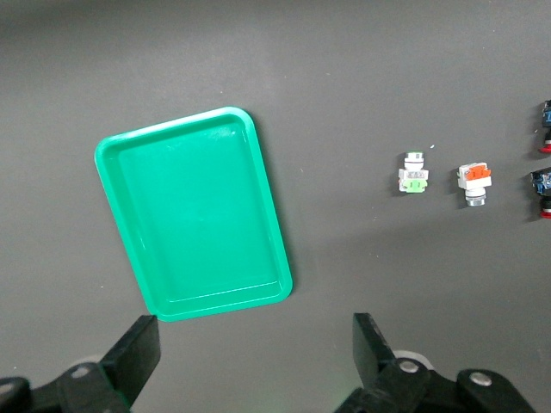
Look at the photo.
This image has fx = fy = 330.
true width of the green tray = 26.0 centimetres
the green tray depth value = 55.6 centimetres
